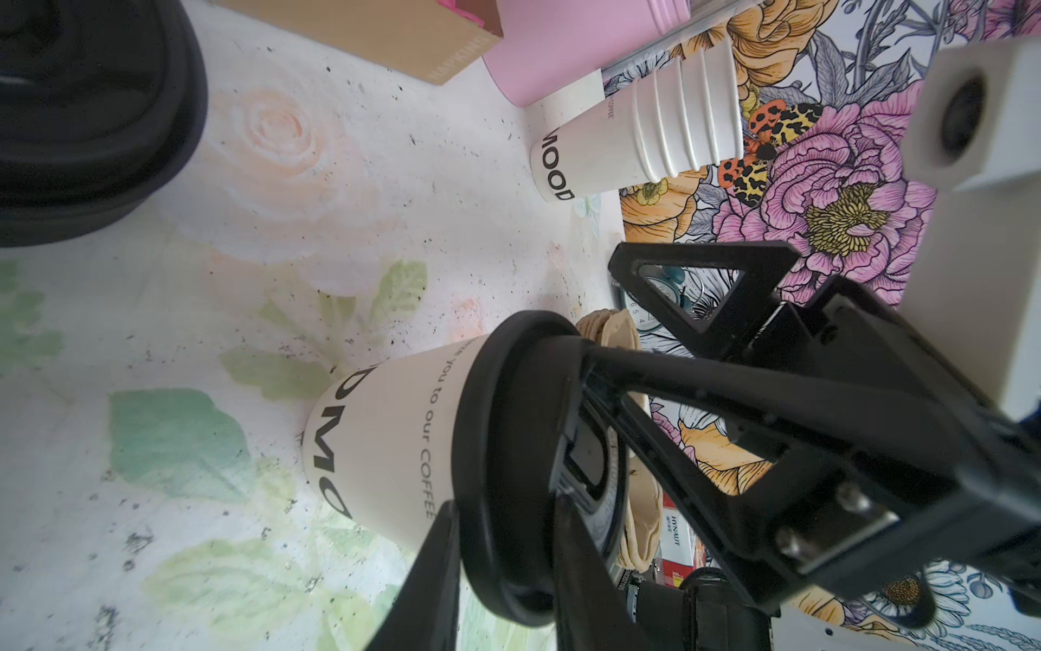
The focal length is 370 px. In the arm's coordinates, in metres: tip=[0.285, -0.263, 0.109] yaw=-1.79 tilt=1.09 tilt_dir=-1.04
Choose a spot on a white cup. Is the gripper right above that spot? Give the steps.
White cup: at (394, 440)
Where the gripper would land: (338, 477)
Gap right in the image ≈ -0.010 m, after correcting for the viewing angle (in raw pixels, the point is right of the landing spot)
Gap up in the image ≈ 0.017 m
Image right, in the arm's axes = (cos(yaw), sin(yaw)) = (cos(-1.79), sin(-1.79)) = (-0.217, -0.976)
Image up, in the arm's axes = (-sin(yaw), cos(yaw)) = (0.976, -0.217)
Move = gap right × image right + gap up × image up = -0.010 × (-0.217, -0.976) + 0.017 × (0.976, -0.217) = (0.019, 0.006) m
Target = tip + move = (0.285, -0.263) + (0.019, 0.006) = (0.304, -0.257) m
Distance to move = √(0.019² + 0.006²) = 0.01992 m
Lined up (within 0.02 m)? 0.01992 < 0.02, so yes
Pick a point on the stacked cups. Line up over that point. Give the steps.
Stacked cups: at (635, 147)
Where the gripper would land: (338, 477)
Gap right in the image ≈ 0.210 m
Gap up in the image ≈ 0.221 m
Image right, in the arm's axes = (cos(yaw), sin(yaw)) = (cos(-1.79), sin(-1.79)) = (-0.217, -0.976)
Image up, in the arm's axes = (-sin(yaw), cos(yaw)) = (0.976, -0.217)
Move = gap right × image right + gap up × image up = 0.210 × (-0.217, -0.976) + 0.221 × (0.976, -0.217) = (0.170, -0.253) m
Target = tip + move = (0.285, -0.263) + (0.170, -0.253) = (0.455, -0.516) m
Distance to move = √(0.170² + (-0.253)²) = 0.305 m
Lined up already (within 0.02 m)? 0.305 ≥ 0.02, so no
